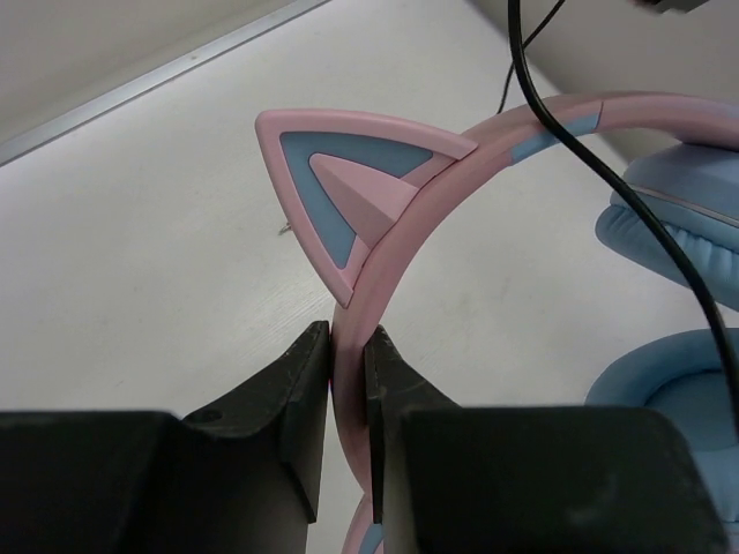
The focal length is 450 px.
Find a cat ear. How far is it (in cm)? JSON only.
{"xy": [348, 170], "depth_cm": 11.1}
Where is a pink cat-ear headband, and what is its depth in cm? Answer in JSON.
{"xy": [365, 184], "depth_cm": 11.2}
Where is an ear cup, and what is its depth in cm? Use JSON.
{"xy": [688, 184], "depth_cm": 12.3}
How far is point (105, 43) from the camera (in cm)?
50.0
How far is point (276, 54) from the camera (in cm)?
59.0
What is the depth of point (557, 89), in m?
0.692
